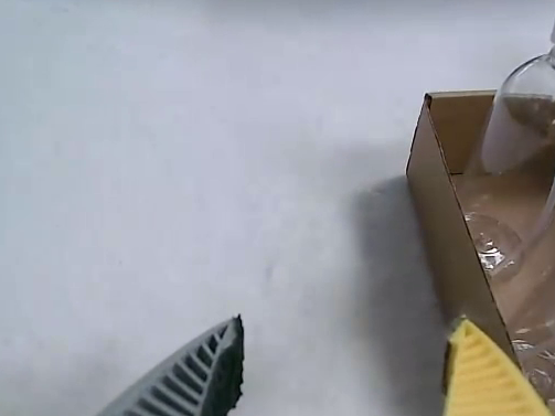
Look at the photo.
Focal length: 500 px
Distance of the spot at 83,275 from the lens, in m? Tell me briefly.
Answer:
The distance between the lens and the spot at 83,275 is 0.263 m.
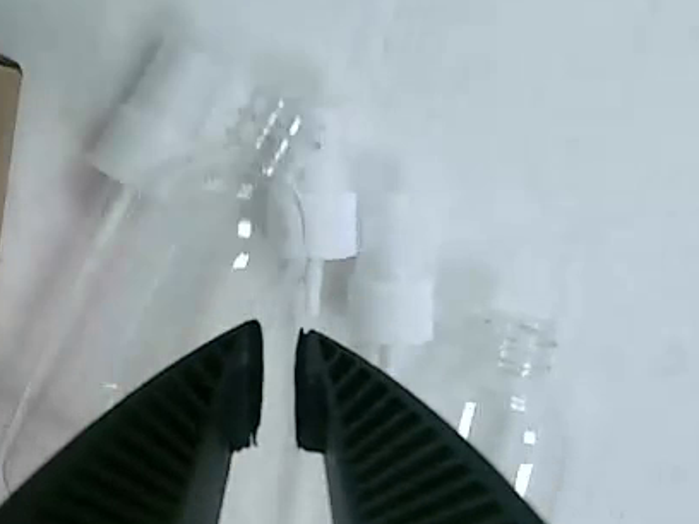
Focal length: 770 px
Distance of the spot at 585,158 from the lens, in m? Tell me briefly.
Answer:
The distance between the lens and the spot at 585,158 is 0.215 m.
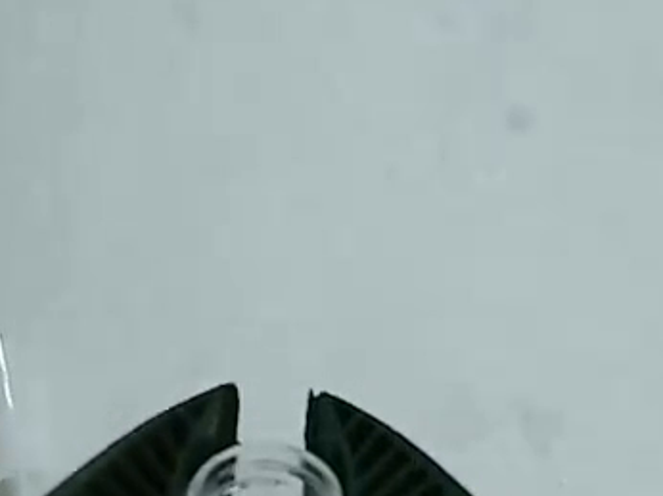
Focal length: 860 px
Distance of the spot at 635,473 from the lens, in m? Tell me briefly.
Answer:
The distance between the lens and the spot at 635,473 is 0.290 m.
